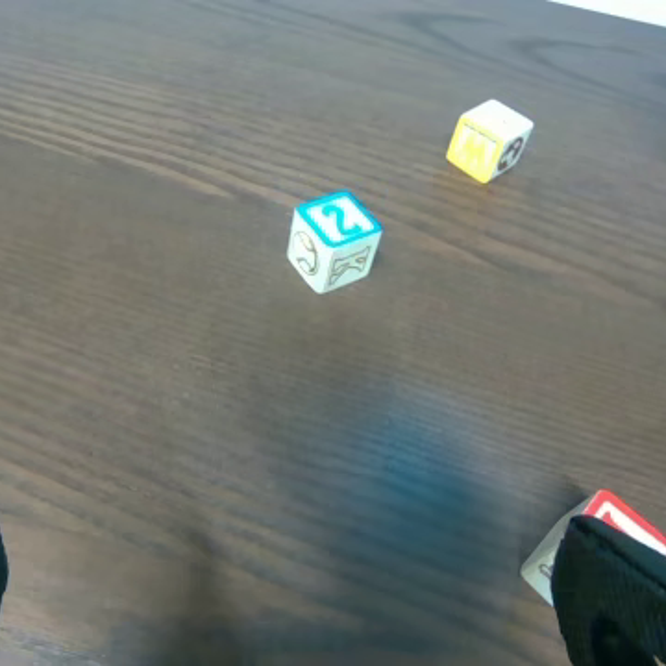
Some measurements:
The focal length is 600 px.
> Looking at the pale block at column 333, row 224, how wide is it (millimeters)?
43 mm
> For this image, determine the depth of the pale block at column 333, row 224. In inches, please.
10.3 in
